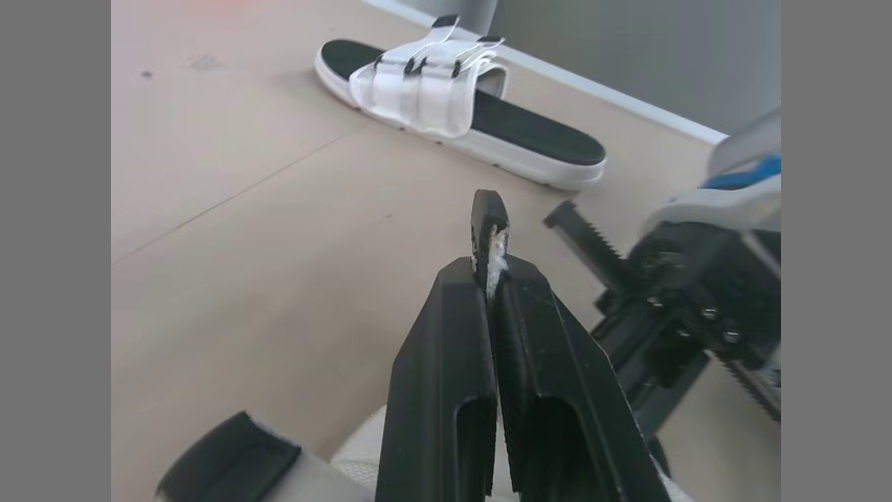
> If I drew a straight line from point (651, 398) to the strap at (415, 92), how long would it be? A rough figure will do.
Around 0.27 m.
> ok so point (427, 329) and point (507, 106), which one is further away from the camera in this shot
Point (507, 106), by depth.
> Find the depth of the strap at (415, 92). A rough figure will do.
Its depth is about 0.31 m.
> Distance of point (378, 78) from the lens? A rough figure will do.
Roughly 0.32 m.
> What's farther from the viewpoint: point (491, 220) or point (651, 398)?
Farther: point (651, 398)
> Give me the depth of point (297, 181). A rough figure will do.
Its depth is about 0.28 m.
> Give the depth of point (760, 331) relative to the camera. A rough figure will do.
Around 0.13 m.
